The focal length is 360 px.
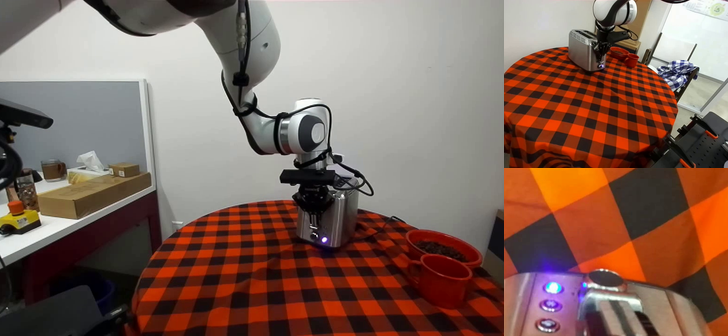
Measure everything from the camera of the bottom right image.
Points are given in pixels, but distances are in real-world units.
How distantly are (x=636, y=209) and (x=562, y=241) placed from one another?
2.05 inches

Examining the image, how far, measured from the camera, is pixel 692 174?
0.783 ft

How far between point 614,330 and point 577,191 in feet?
0.39

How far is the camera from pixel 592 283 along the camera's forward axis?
0.618ft

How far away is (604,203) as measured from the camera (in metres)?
0.24

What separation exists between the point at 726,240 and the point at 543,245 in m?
0.12

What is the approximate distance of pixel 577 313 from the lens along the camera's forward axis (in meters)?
0.19

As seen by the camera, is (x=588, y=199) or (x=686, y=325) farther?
(x=588, y=199)

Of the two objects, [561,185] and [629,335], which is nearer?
[629,335]

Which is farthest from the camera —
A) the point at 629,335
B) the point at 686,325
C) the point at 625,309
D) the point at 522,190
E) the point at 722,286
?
the point at 722,286

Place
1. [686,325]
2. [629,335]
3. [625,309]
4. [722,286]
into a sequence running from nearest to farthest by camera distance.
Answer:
[629,335] → [625,309] → [686,325] → [722,286]

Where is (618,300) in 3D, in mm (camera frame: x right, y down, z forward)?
(1, 23, 171)

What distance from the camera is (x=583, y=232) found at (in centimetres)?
24.4

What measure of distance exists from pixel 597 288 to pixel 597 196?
0.253 feet

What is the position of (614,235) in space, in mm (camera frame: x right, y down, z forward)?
(-1, -11, 246)

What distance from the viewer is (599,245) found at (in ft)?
0.81

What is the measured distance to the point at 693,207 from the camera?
0.24 m

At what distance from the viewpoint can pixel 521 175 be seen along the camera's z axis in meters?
0.23

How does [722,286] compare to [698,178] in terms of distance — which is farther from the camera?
[722,286]

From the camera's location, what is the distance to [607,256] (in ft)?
0.82

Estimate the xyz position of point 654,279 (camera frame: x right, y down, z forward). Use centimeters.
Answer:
(2.6, 1.9, 25.7)

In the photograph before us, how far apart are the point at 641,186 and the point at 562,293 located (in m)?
0.08

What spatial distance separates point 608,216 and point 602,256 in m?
0.03
